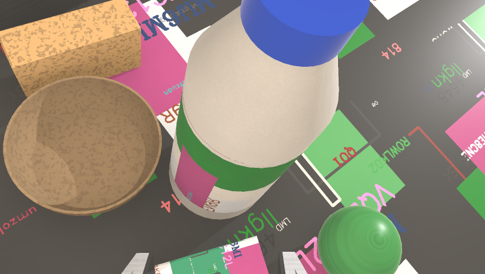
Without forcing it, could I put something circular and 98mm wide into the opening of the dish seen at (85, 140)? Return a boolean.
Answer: False
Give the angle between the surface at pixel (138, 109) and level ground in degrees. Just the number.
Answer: 73
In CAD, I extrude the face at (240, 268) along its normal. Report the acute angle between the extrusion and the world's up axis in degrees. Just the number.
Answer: 0
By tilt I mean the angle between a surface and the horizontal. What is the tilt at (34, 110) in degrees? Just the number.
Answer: 75
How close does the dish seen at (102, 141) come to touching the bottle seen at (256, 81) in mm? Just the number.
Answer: 5
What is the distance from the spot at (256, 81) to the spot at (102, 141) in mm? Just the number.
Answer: 129
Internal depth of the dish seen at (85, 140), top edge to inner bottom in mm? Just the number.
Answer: 20
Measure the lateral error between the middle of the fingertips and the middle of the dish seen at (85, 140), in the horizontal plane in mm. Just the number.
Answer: 82
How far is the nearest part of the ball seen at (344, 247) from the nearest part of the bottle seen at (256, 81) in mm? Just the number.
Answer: 33
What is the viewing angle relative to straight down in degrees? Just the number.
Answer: 26
